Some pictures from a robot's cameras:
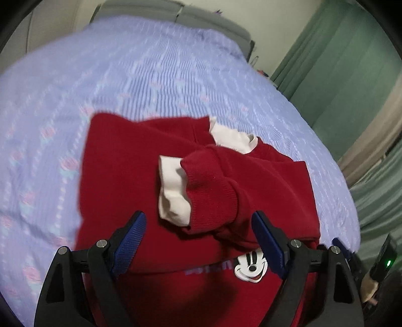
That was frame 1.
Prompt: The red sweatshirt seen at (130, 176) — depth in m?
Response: Approximately 0.136 m

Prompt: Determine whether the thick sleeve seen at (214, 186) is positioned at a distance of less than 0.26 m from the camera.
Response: Yes

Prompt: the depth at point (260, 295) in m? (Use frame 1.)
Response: Approximately 0.131 m

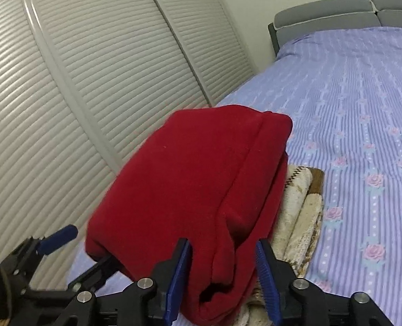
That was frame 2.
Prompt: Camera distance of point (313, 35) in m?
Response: Approximately 1.167 m

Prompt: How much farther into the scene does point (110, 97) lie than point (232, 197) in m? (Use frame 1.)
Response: Approximately 0.066 m

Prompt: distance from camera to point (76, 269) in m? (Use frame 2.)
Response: Approximately 0.384 m

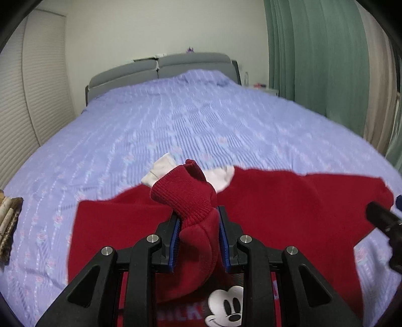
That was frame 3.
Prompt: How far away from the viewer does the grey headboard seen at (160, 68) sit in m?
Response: Approximately 1.440 m

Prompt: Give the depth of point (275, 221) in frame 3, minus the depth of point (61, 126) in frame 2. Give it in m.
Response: -0.679 m

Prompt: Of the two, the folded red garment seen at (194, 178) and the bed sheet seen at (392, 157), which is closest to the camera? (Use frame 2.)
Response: The folded red garment

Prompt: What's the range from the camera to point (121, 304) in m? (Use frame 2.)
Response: Approximately 0.059 m

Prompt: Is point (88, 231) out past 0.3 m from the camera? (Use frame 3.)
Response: No

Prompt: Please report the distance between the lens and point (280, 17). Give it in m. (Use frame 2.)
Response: Approximately 1.419 m

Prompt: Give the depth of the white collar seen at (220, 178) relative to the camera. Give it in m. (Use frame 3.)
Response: Approximately 0.245 m

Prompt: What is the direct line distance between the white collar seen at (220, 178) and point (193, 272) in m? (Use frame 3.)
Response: Approximately 0.170 m

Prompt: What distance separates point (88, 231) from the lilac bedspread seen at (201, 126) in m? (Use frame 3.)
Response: Approximately 0.369 m

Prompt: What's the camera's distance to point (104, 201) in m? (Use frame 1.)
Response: Approximately 0.114 m

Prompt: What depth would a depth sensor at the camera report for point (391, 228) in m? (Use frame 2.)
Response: Approximately 0.139 m

